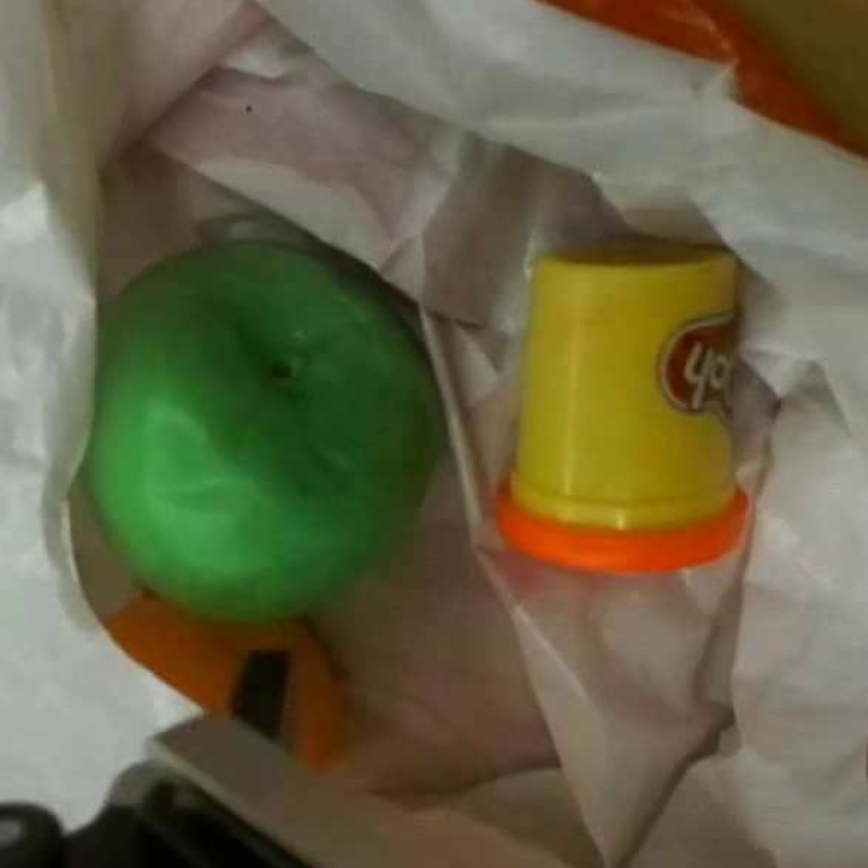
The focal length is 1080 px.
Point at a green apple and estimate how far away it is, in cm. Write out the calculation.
Position in the image: (263, 429)
Edge pixels: (241, 621), (291, 242)
Size in pixels = √((291 − 241)² + (621 − 242)²) = 382 px
True size ≈ 7.3 cm
Distance from the camera = focal length × true size / size in pixels = 1080 × 7.3 / 382 = 20.6 cm
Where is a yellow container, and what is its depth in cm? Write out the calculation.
Position in the image: (615, 397)
Edge pixels: (522, 407), (729, 407)
Size in pixels = 729 − 522 = 207 px
True size ≈ 3.7 cm
Distance from the camera = focal length × true size / size in pixels = 1080 × 3.7 / 207 = 19.3 cm
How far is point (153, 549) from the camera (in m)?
0.20
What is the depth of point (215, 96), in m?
0.21
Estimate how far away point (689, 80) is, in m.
0.16
